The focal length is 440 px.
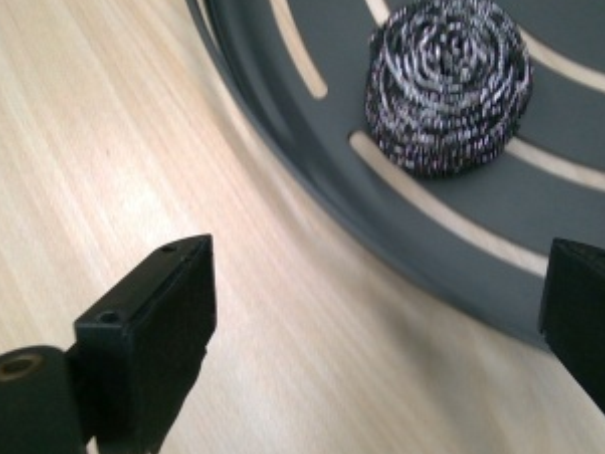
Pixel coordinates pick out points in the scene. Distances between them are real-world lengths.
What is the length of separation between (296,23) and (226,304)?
0.13 meters

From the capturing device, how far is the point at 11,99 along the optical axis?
215 millimetres

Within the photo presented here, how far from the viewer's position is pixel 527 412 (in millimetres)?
161

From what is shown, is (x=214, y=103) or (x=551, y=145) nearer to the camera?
(x=551, y=145)

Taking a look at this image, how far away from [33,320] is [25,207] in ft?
0.17

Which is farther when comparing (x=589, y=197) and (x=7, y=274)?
(x=7, y=274)

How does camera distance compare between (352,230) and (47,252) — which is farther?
(47,252)

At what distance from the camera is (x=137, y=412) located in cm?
6.8

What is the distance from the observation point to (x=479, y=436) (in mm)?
163

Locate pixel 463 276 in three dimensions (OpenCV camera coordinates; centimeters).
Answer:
(6.5, 2.0, 17.1)

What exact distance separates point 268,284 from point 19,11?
18.1cm

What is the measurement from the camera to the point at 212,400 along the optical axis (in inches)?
7.19

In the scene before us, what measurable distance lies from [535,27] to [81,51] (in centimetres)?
20.6

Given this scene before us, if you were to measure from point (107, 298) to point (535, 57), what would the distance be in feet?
0.61

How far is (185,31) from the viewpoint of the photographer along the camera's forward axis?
0.20 m

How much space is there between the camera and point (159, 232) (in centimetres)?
19.5

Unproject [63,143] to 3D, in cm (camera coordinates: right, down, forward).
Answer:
(-10.9, -3.8, 20.8)

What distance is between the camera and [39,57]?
216 millimetres

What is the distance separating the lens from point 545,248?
167 mm

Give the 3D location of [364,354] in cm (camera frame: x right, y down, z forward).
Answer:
(2.5, 5.1, 17.5)

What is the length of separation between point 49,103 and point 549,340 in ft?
0.74
